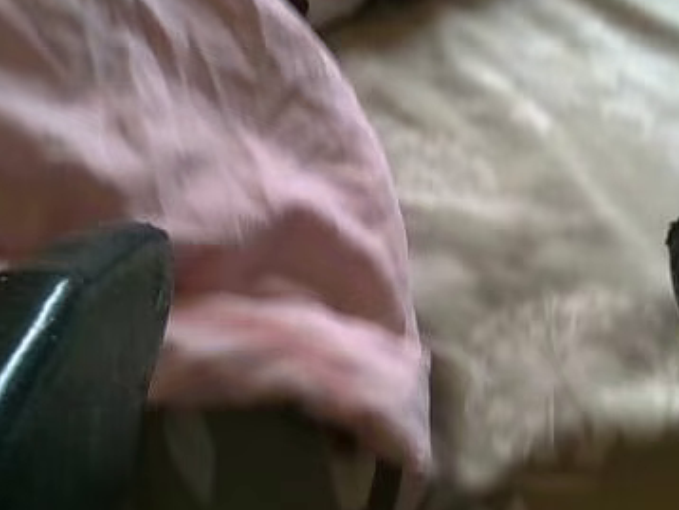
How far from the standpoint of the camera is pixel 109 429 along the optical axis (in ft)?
0.264

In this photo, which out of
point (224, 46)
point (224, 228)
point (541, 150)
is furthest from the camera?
point (541, 150)

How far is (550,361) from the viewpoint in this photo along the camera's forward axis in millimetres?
294

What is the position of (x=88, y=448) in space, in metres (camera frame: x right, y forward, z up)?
(-0.024, 0.075, -0.019)

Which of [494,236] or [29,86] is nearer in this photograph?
[29,86]

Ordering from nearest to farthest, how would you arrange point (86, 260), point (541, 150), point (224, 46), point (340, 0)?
point (86, 260) → point (224, 46) → point (541, 150) → point (340, 0)

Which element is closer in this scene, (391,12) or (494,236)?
(494,236)

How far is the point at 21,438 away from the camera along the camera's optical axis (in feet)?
0.204

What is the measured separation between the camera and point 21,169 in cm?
25.2

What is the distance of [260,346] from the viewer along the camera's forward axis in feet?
0.811

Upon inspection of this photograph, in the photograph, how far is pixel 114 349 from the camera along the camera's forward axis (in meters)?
0.081

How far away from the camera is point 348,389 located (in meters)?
0.246

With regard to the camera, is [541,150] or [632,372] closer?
[632,372]

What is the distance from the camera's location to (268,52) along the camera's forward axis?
0.307 m

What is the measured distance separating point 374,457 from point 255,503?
89 millimetres

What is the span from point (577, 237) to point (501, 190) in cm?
4.3

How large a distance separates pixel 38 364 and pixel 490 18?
1.414 feet

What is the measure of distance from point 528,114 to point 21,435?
36.3cm

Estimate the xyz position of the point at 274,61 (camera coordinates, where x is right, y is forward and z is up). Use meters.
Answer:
(-0.026, 0.306, 0.078)

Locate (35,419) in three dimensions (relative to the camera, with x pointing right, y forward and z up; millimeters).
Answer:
(-25, 64, -14)

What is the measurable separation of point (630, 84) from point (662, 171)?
0.250 ft

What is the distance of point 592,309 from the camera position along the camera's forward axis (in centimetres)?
30.7

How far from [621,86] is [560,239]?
0.452 ft
